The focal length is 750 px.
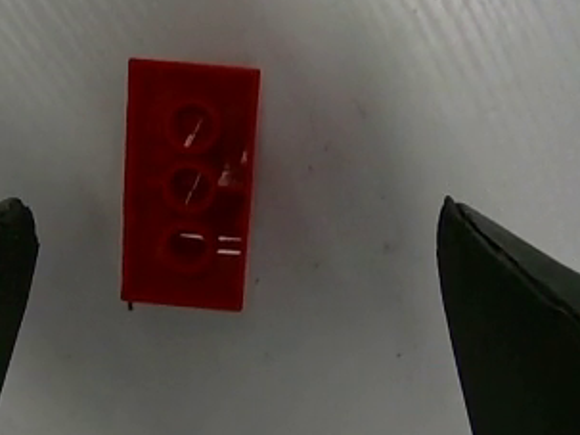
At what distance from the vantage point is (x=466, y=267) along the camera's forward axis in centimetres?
13.1

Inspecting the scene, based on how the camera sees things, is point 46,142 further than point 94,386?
No

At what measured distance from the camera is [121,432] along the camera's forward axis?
0.237 m

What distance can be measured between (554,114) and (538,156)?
0.040 feet

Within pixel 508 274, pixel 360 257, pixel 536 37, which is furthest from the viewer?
pixel 360 257

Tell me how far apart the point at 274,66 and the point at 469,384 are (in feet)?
0.328

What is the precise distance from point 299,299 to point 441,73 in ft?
0.248

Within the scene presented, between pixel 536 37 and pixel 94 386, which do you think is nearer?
pixel 536 37

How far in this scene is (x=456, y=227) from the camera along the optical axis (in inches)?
5.49

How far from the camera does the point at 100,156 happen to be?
20.6cm

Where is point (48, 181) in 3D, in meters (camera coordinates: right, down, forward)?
(-0.068, -0.010, 0.209)

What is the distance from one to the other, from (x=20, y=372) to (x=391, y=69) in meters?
0.143

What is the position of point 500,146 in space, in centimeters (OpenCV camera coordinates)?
(5.7, -1.9, 20.3)

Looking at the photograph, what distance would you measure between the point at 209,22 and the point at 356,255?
0.252 ft

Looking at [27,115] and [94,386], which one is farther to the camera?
[94,386]

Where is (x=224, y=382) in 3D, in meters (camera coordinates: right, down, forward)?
(-0.020, 0.049, 0.231)

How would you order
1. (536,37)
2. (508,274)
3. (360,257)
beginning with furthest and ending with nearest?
1. (360,257)
2. (536,37)
3. (508,274)

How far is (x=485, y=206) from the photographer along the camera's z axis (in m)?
0.210

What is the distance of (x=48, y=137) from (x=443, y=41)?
11.0cm

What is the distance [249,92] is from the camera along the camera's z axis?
0.583ft

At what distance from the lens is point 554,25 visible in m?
0.192

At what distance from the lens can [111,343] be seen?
0.227 m

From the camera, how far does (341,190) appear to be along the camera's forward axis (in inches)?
8.21
